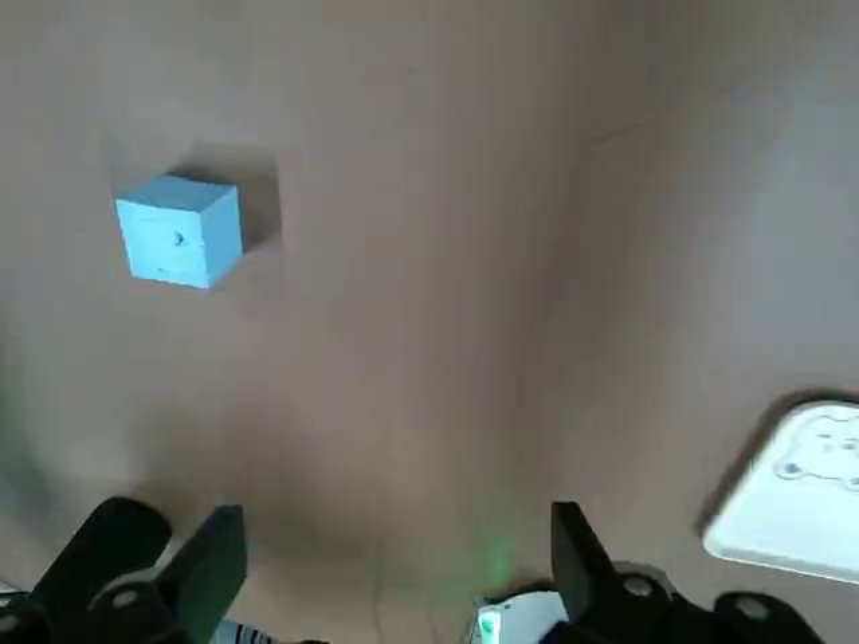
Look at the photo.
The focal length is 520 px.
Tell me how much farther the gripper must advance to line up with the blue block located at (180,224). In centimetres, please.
21.4
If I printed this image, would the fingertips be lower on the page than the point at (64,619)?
no
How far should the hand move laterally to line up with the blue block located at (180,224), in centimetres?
left: 16.5
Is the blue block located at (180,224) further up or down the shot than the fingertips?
up
